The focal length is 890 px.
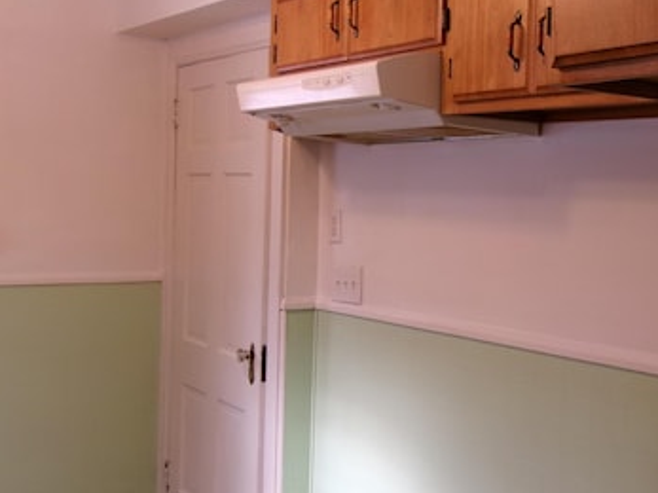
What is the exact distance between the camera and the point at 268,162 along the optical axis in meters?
3.35

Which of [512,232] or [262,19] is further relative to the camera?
[262,19]

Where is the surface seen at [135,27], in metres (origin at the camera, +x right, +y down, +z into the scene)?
(-0.81, -0.93, 3.85)

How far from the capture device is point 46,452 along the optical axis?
389cm

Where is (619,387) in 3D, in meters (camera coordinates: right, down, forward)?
(0.71, 0.34, 2.13)

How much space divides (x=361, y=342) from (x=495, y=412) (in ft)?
2.19

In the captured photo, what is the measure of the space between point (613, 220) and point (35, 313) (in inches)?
101

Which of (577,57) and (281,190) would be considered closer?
(577,57)

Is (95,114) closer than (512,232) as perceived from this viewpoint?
No

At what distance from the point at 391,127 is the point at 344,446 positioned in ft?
4.00

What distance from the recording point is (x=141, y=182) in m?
4.07

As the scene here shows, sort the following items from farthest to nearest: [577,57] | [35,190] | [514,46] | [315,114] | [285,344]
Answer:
[35,190], [285,344], [315,114], [514,46], [577,57]

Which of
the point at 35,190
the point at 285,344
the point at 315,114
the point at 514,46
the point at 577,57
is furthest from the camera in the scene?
the point at 35,190

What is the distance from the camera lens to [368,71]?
2.20m

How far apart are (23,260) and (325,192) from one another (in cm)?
140

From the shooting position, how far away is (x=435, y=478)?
8.91 feet

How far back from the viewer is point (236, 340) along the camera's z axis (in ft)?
11.7

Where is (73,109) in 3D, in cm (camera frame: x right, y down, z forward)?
(-109, -59, 390)

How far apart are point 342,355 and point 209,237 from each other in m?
0.95

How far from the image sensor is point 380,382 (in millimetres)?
2935

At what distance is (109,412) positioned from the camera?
4.02 meters

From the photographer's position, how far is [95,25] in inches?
156

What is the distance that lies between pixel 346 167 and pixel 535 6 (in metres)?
1.21
